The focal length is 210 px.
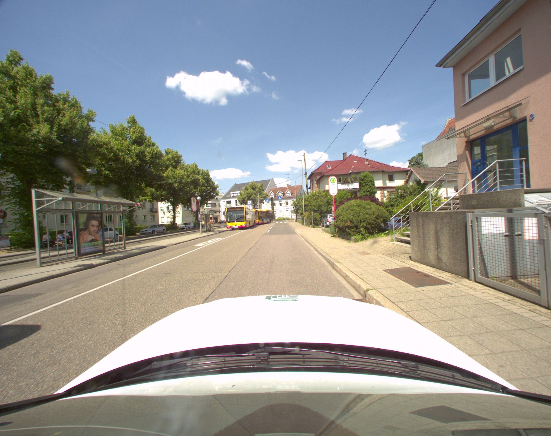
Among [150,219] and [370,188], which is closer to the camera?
[370,188]

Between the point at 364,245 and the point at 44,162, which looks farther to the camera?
the point at 44,162

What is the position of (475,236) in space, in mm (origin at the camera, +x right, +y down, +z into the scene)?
(3521, 345, 3704)

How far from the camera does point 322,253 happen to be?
7864 millimetres

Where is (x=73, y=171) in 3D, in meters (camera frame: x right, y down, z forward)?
(-18.36, -4.03, 18.41)

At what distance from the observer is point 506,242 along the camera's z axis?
366cm

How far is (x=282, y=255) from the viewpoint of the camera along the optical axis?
8.16 meters

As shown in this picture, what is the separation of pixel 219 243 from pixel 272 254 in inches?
215

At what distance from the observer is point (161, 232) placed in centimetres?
3149

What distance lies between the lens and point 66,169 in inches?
704

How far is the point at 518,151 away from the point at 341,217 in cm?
632

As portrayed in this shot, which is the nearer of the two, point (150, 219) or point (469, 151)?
point (469, 151)

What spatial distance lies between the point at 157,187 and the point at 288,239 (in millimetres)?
31244

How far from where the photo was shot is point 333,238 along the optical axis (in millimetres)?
11558

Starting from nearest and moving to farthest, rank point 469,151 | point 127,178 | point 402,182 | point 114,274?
point 114,274 → point 469,151 → point 127,178 → point 402,182

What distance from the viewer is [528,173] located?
6210 mm

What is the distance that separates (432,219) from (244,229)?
75.9ft

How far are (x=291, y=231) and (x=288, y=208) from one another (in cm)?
5664

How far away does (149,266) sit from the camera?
23.2 ft

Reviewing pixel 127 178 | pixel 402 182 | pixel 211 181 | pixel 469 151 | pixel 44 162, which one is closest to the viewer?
pixel 469 151

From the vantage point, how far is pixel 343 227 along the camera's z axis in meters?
10.5

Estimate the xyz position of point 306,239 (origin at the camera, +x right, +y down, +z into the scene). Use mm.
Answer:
(1670, 1373, 12688)

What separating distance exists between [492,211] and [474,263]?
3.37 feet
